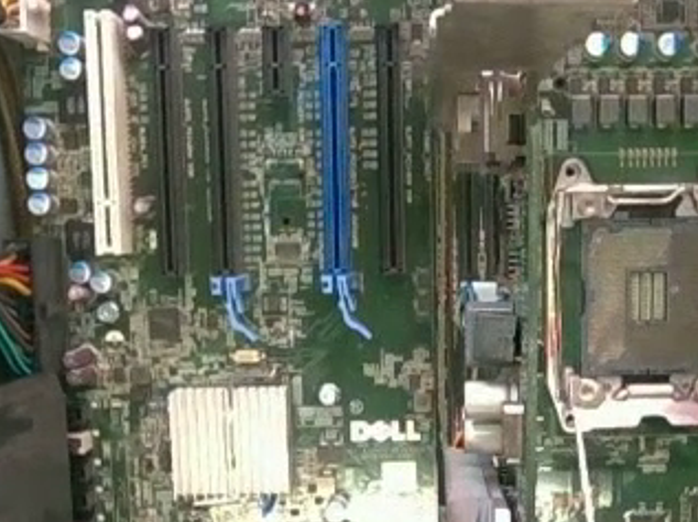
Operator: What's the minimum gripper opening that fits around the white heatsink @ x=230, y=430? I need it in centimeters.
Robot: 4.5 cm
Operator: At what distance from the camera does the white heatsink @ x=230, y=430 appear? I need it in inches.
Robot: 12.8 in
